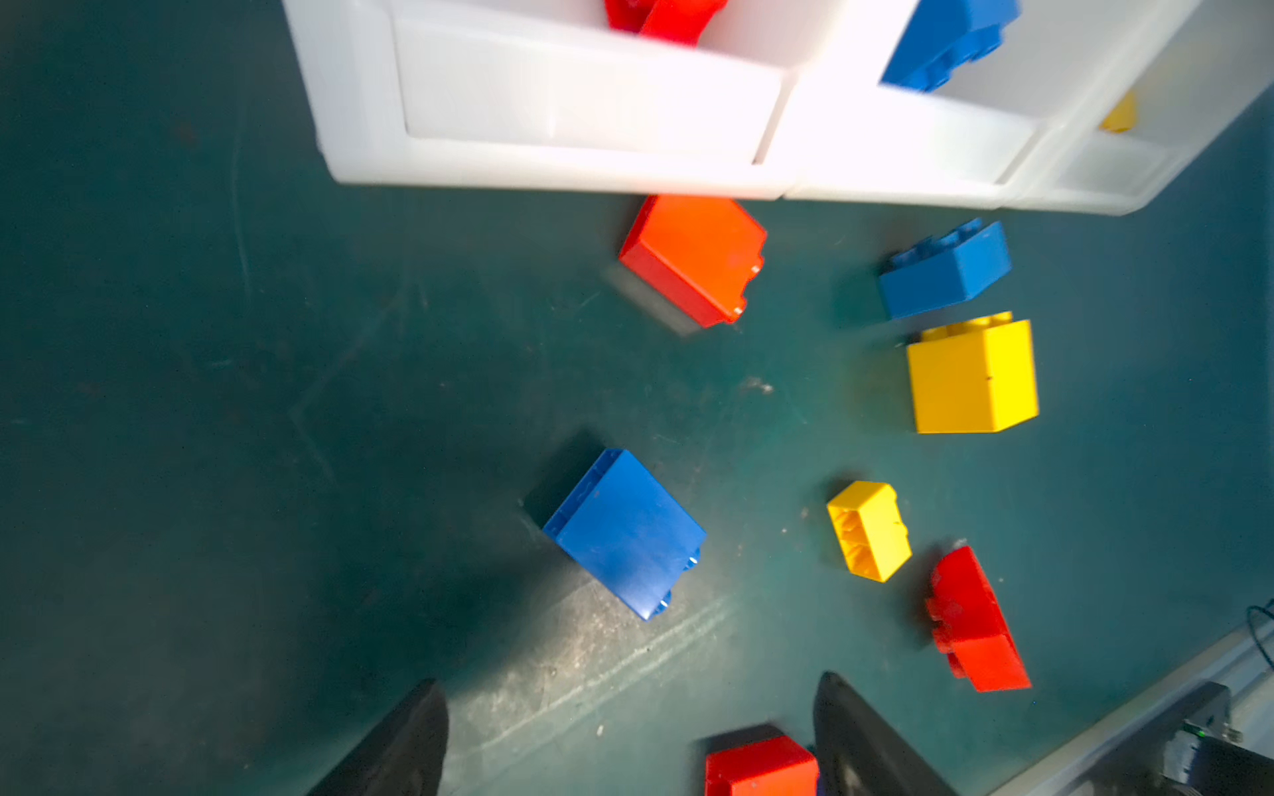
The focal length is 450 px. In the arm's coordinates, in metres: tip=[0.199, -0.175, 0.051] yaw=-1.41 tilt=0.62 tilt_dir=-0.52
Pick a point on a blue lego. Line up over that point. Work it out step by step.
Blue lego: at (621, 526)
Spot straight below the gripper: (562, 607)
Offset right in the image ≈ 0.012 m
Offset up in the image ≈ 0.025 m
Image right, in the arm's axes = (cos(yaw), sin(yaw)) = (cos(-1.41), sin(-1.41)) = (0.160, -0.987)
Image up, in the arm's axes = (-sin(yaw), cos(yaw)) = (0.987, 0.160)
Move = offset right * image right + offset up * image up = 0.012 * (0.160, -0.987) + 0.025 * (0.987, 0.160) = (0.027, -0.008) m
New position = tip + move = (0.199, -0.175) + (0.027, -0.008) = (0.226, -0.183) m
Length of the move = sqrt(0.027^2 + (-0.008)^2) = 0.028 m
Lined up before moving (within 0.02 m)? 0.028 >= 0.02, so no
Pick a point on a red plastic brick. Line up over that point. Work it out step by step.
Red plastic brick: at (971, 634)
Spot straight below the gripper: (562, 607)
Offset right in the image ≈ 0.169 m
Offset up in the image ≈ -0.030 m
Image right, in the arm's axes = (cos(yaw), sin(yaw)) = (cos(-1.41), sin(-1.41)) = (0.160, -0.987)
Image up, in the arm's axes = (-sin(yaw), cos(yaw)) = (0.987, 0.160)
Move = offset right * image right + offset up * image up = 0.169 * (0.160, -0.987) + (-0.030) * (0.987, 0.160) = (-0.003, -0.172) m
New position = tip + move = (0.199, -0.175) + (-0.003, -0.172) = (0.196, -0.347) m
Length of the move = sqrt((-0.003)^2 + (-0.172)^2) = 0.172 m
Lined up before moving (within 0.02 m)? 0.172 >= 0.02, so no
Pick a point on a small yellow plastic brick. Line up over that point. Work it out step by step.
Small yellow plastic brick: at (869, 526)
Spot straight below the gripper: (562, 607)
Offset right in the image ≈ 0.115 m
Offset up in the image ≈ 0.016 m
Image right, in the arm's axes = (cos(yaw), sin(yaw)) = (cos(-1.41), sin(-1.41)) = (0.160, -0.987)
Image up, in the arm's axes = (-sin(yaw), cos(yaw)) = (0.987, 0.160)
Move = offset right * image right + offset up * image up = 0.115 * (0.160, -0.987) + 0.016 * (0.987, 0.160) = (0.034, -0.111) m
New position = tip + move = (0.199, -0.175) + (0.034, -0.111) = (0.233, -0.286) m
Length of the move = sqrt(0.034^2 + (-0.111)^2) = 0.116 m
Lined up before moving (within 0.02 m)? 0.116 >= 0.02, so no
